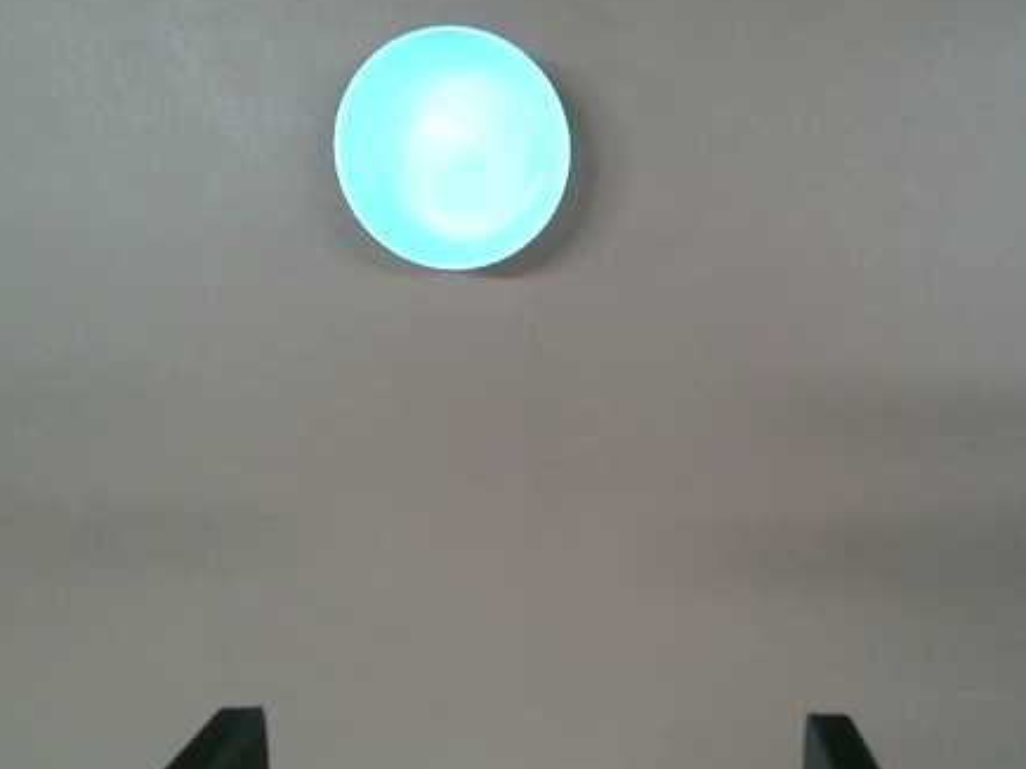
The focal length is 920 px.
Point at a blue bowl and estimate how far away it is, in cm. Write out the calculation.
Position in the image: (451, 152)
Opposite edges: (452, 27), (452, 270)
Span in the image = 270 - 27 = 243 px
Actual span ≈ 12.2 cm
Distance from the camera = focal length × actual span / span in the image = 920 × 12.2 / 243 = 46.2 cm
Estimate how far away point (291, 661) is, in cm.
56.0
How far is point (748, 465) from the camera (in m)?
0.537
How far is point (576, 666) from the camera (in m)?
0.560
